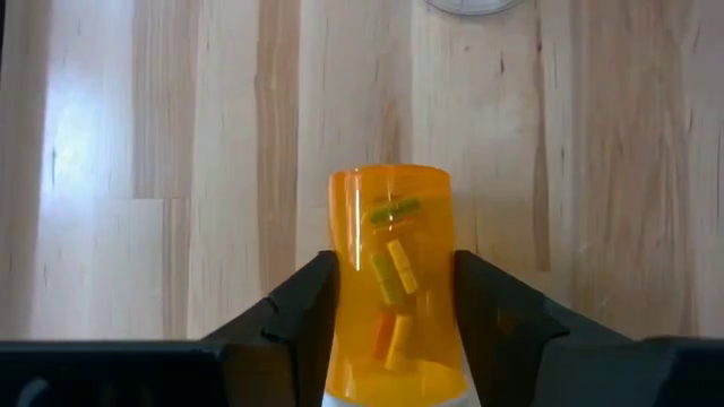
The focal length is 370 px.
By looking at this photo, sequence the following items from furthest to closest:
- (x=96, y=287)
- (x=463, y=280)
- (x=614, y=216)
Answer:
1. (x=96, y=287)
2. (x=614, y=216)
3. (x=463, y=280)

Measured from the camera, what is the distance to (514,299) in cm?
7.5

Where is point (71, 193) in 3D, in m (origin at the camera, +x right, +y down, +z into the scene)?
(-0.118, -0.005, 0.146)

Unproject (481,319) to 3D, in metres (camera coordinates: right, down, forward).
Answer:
(0.027, 0.026, 0.083)

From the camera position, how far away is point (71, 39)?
0.494 feet

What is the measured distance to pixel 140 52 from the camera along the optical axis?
145mm

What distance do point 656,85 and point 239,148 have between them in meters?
0.14

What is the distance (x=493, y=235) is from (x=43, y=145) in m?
0.18

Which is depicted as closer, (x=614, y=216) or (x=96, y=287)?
(x=614, y=216)

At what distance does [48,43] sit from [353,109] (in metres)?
0.14

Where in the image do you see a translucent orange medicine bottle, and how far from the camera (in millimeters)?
(389, 271), 96 millimeters

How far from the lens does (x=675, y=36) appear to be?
0.12 m

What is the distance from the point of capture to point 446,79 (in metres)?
0.13

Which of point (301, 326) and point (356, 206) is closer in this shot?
point (301, 326)

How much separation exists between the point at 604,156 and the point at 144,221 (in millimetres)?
165

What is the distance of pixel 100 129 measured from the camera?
5.74 inches

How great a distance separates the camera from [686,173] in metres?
0.11

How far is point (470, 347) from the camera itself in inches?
3.57
